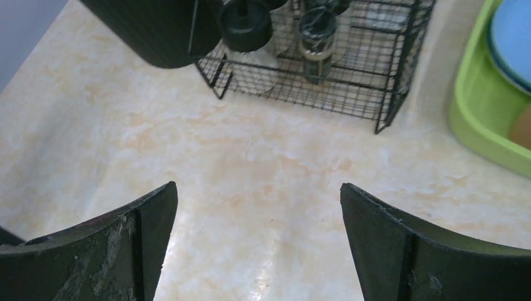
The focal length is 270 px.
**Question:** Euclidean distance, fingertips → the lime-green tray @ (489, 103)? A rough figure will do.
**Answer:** 15 inches

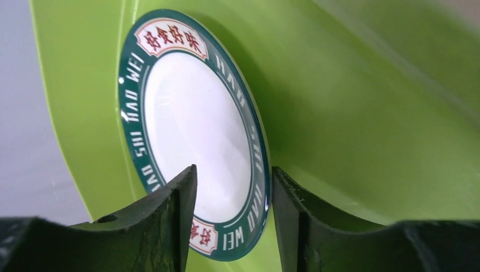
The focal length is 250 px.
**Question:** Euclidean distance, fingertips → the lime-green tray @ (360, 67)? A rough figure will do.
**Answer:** 3 inches

